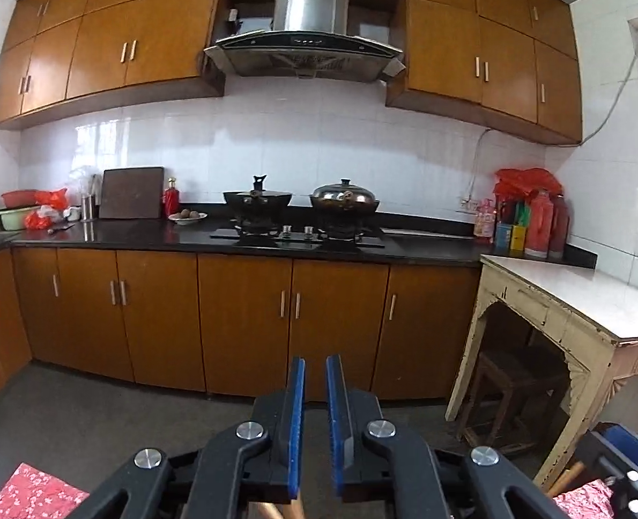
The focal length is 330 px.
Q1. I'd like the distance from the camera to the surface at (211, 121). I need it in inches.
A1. Maybe 63.7 inches.

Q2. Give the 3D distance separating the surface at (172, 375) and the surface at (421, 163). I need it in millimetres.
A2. Somewhere around 1673 millimetres.

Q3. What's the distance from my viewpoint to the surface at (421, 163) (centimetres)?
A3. Around 172.1 centimetres.

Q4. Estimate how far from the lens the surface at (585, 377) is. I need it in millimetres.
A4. Roughly 579 millimetres.

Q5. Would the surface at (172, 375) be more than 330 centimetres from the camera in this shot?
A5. nope

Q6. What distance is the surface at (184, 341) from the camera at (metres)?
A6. Around 1.303 metres.

